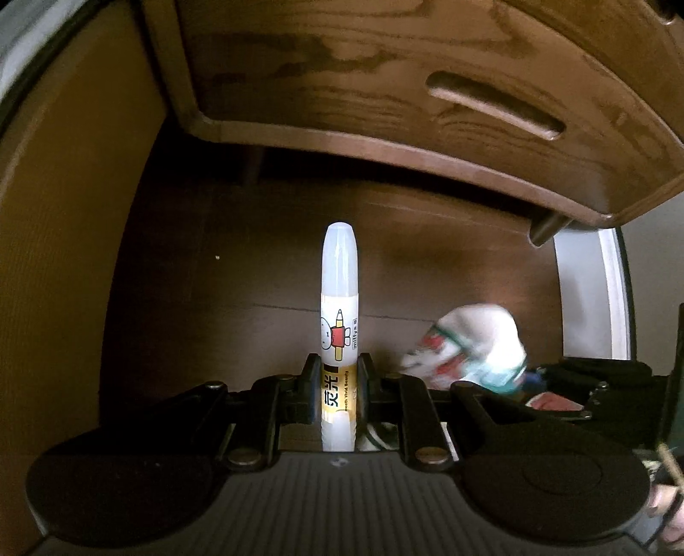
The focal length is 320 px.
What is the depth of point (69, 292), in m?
0.134
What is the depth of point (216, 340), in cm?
31.4
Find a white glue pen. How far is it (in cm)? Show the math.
Position in the image: (340, 265)
Endpoints: (321, 336), (358, 336)
Size in the image = 358 - 321 = 37 px
Real size ≈ 1.4 cm
Depth = focal length * real size / size in the image = 320 * 1.4 / 37 = 12.1 cm
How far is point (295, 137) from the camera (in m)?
0.250
